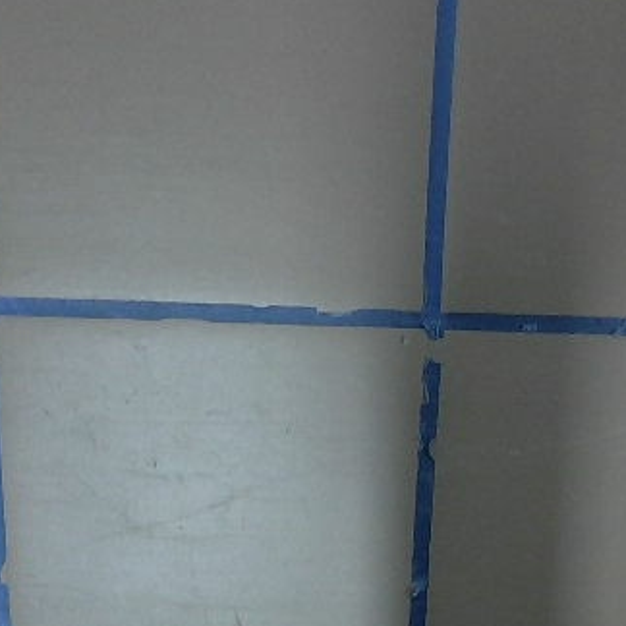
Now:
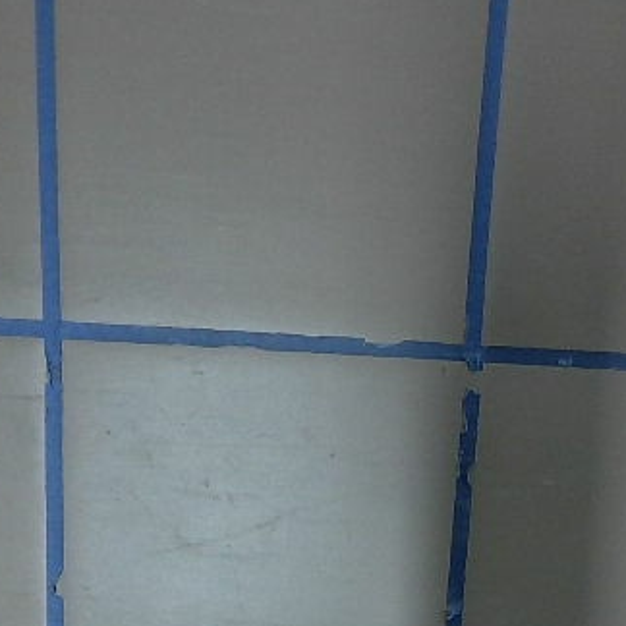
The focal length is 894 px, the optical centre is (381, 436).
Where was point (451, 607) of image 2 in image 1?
[415, 584]
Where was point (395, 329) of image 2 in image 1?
[349, 297]
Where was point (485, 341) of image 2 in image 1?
[445, 307]
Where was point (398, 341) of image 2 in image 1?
[353, 309]
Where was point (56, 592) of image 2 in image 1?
[1, 580]
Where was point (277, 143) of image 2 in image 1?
[215, 98]
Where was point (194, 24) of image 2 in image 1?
out of view
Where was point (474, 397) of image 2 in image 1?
[434, 366]
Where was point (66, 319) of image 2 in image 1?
out of view
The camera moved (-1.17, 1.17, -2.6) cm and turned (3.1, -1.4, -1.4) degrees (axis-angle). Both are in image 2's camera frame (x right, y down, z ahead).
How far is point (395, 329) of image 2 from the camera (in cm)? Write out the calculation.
Same point in image 1: (349, 297)
Lens distortion: small
Corrected for the turn = (349, 297) rotated by (-3.1, 1.4, 1.4) degrees = (374, 346)
Shift in x = 374 - 395 = -21 px
Pixels from centre = 374 - 381 = -7 px
Depth = (focal length * move right - pixels from centre * move ahead) / shift = (894 * (-1.17) - (-7) * (-2.6)) / (-21) = (-1045.98 - 18.2) / (-21) = -1064.18 / (-21) = 50.7 cm
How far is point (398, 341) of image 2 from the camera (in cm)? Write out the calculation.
Same point in image 1: (353, 309)
Lens distortion: small
Corrected for the turn = (353, 309) rotated by (-3.1, 1.4, 1.4) degrees = (377, 358)
Shift in x = 377 - 398 = -21 px
Pixels from centre = 377 - 381 = -4 px
Depth = (focal length * move right - pixels from centre * move ahead) / shift = (894 * (-1.17) - (-4) * (-2.6)) / (-21) = (-1045.98 - 10.4) / (-21) = -1056.38 / (-21) = 50.3 cm
